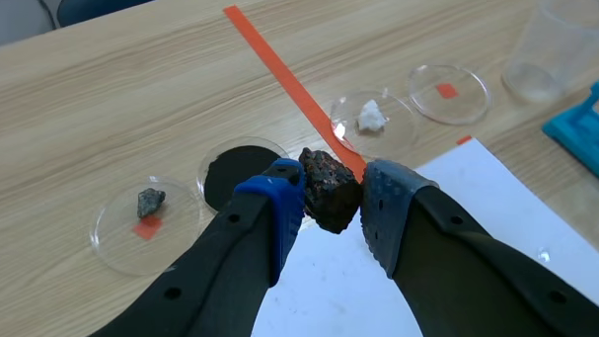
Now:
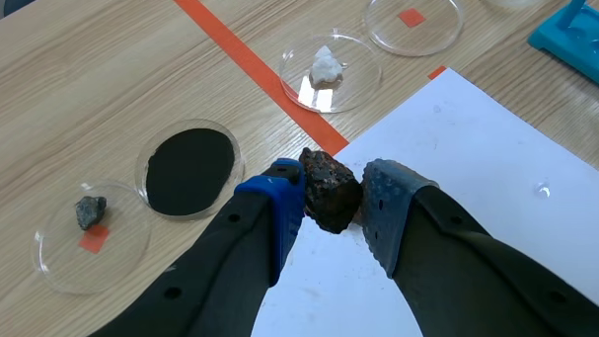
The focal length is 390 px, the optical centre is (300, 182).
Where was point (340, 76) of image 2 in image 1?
[383, 128]
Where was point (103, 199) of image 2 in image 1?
[163, 193]
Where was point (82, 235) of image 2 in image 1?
[137, 222]
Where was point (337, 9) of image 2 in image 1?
[385, 71]
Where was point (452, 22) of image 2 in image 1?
[480, 101]
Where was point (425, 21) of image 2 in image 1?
[458, 96]
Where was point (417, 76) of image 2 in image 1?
[448, 140]
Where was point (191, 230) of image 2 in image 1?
hidden
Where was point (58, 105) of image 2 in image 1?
[128, 104]
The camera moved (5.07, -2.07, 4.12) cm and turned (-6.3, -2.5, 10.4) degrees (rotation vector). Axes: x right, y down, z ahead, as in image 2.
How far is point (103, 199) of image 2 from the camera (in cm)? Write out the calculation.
In image 1: (163, 193)
Lens distortion: small
With the camera's turn undone = (163, 193) rotated by (6.3, 2.5, -10.4) degrees = (182, 173)
Disparity in x = 182 − 103 = 79 px
Pixels from centre = 182 − 300 = -118 px
Depth = (focal length × move right − pixels from centre × move ahead) ÷ disparity = (390 × 5.07 − (-118) × 4.12) ÷ 79 = (1977.3 − (-486.16)) ÷ 79 = 2463.46 ÷ 79 = 31.2 cm
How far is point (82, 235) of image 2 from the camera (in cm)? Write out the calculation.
In image 1: (137, 222)
Lens distortion: small
With the camera's turn undone = (137, 222) rotated by (6.3, 2.5, -10.4) degrees = (164, 205)
Disparity in x = 164 − 82 = 82 px
Pixels from centre = 164 − 300 = -136 px
Depth = (focal length × move right − pixels from centre × move ahead) ÷ disparity = (390 × 5.07 − (-136) × 4.12) ÷ 82 = (1977.3 − (-560.32)) ÷ 82 = 2537.62 ÷ 82 = 30.9 cm
